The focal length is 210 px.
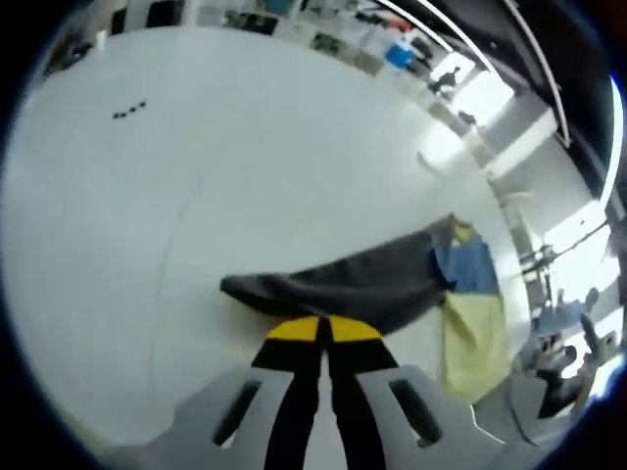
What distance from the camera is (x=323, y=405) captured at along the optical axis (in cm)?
14.9

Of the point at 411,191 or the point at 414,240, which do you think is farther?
the point at 411,191

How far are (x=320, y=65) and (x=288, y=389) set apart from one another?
773mm

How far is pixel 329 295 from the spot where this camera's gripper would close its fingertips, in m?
0.078

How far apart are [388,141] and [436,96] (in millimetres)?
2349

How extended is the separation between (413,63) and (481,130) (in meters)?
2.038

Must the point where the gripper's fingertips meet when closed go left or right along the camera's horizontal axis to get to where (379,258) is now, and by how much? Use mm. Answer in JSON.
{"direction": "right", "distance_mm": 76}

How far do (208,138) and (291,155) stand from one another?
4.73 inches

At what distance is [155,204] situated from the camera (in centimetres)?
16.5

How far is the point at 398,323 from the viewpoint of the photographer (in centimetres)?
22.6

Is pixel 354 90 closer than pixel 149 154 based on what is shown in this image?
No

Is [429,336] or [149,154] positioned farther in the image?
[429,336]

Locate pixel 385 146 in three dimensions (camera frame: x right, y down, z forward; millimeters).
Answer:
(140, -182, 416)

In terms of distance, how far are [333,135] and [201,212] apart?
26.1 centimetres

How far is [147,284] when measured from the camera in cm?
13.3

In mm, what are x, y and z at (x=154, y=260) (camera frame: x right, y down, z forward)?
(-154, 29, 145)

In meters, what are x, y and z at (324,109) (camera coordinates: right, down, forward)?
(0.007, -0.249, 0.382)

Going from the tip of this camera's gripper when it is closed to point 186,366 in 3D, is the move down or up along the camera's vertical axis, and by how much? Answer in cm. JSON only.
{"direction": "down", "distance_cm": 6.6}

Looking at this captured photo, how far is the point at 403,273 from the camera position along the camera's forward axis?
10.28 inches

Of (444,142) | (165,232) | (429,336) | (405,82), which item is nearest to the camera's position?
(165,232)

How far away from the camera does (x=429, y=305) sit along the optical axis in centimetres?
26.0

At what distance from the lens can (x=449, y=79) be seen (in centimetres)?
240.2

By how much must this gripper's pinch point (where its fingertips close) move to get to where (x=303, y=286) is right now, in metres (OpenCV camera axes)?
(-0.015, 0.004, 0.069)

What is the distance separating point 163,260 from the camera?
5.90 inches

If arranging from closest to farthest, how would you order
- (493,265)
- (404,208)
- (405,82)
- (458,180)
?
(404,208) → (493,265) → (458,180) → (405,82)

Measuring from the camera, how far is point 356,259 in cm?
24.0

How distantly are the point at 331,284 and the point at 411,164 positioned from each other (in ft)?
1.198
